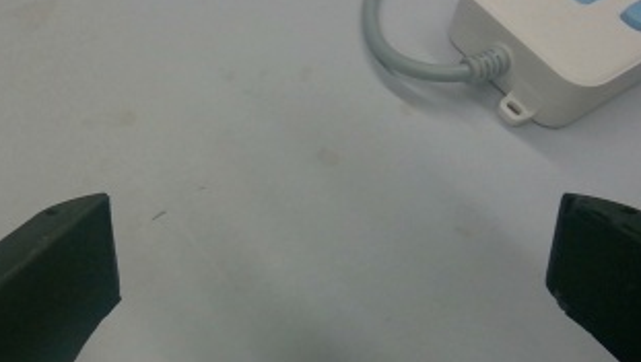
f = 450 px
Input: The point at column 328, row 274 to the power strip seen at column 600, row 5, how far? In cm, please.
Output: 15.4
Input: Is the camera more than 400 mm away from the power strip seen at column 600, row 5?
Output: no
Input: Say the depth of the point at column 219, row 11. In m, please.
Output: 0.222
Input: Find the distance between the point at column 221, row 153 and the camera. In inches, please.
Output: 7.3
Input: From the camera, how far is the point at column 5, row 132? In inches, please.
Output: 7.3
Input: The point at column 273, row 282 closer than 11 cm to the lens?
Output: no
